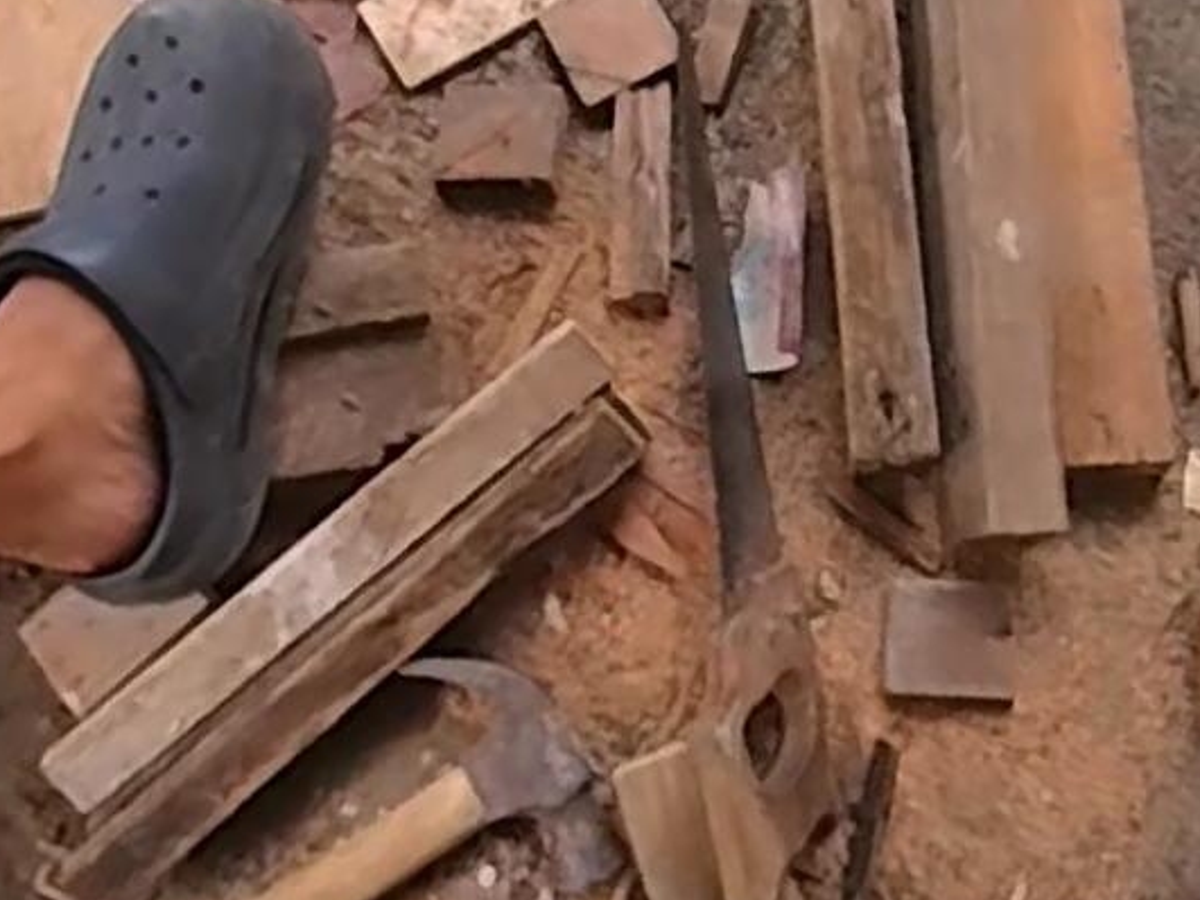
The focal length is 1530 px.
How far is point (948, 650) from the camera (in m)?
0.694
